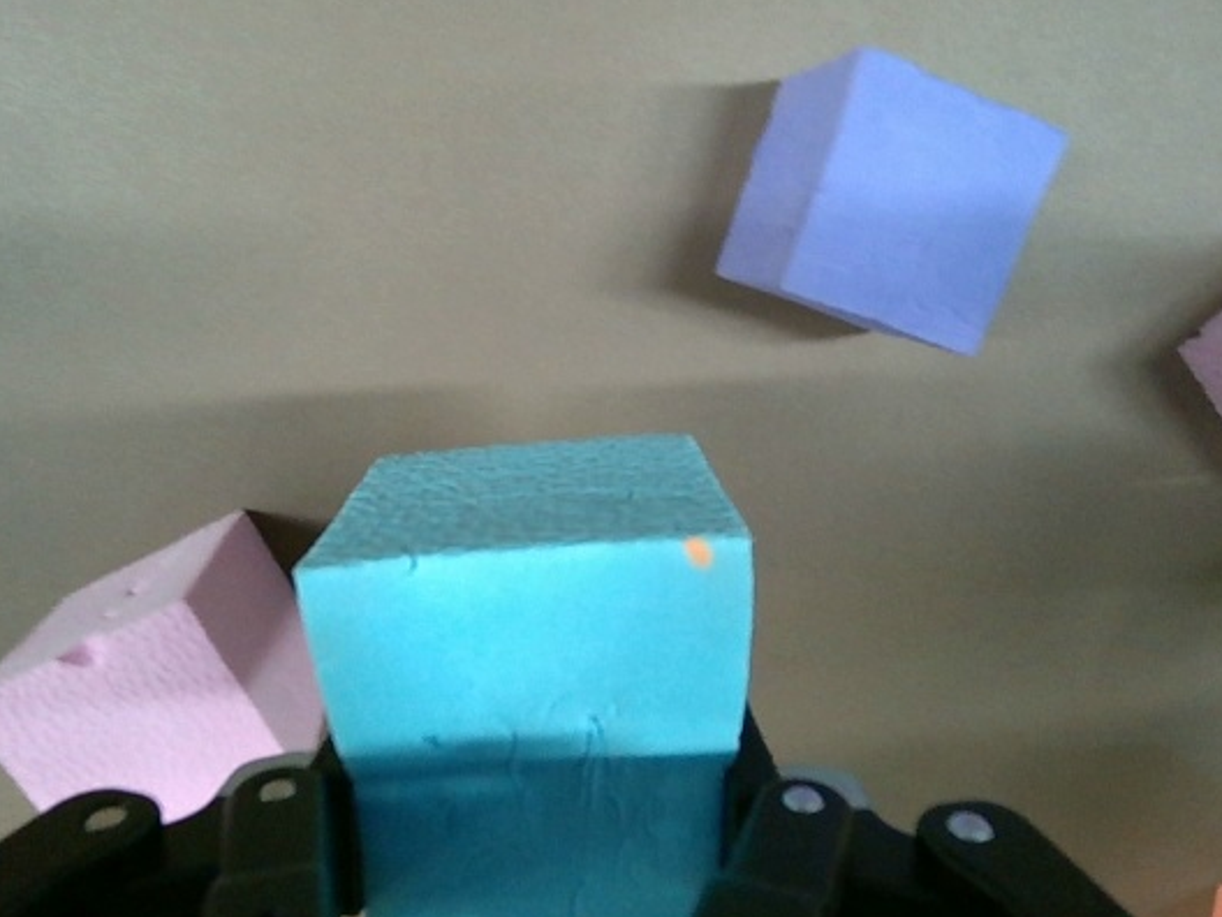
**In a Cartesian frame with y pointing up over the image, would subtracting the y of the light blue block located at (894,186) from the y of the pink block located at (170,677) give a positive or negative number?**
Negative

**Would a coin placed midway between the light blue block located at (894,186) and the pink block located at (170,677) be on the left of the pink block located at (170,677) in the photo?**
No

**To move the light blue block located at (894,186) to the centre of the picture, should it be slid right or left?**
Left

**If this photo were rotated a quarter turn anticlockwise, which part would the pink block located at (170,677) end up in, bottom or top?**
Bottom

